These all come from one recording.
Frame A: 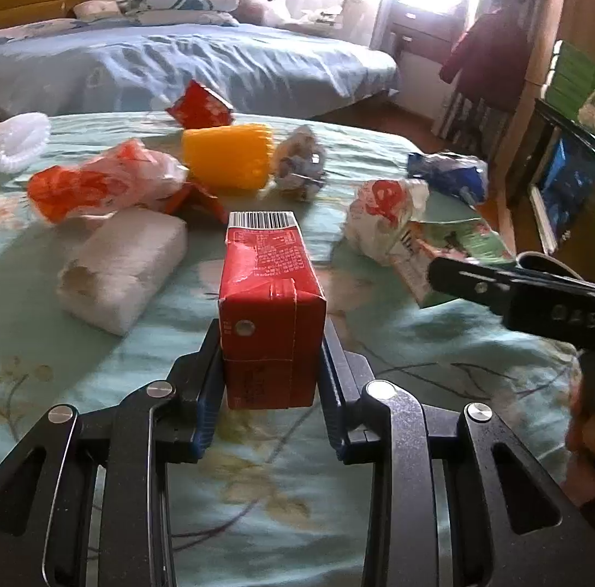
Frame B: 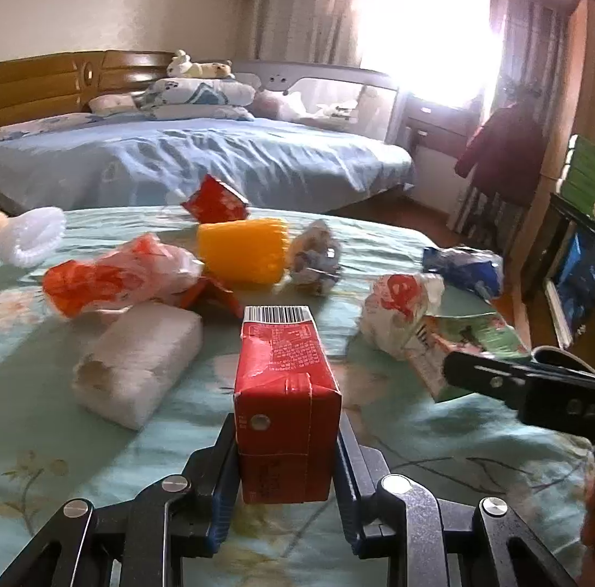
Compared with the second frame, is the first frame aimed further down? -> yes
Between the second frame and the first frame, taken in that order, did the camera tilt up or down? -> down
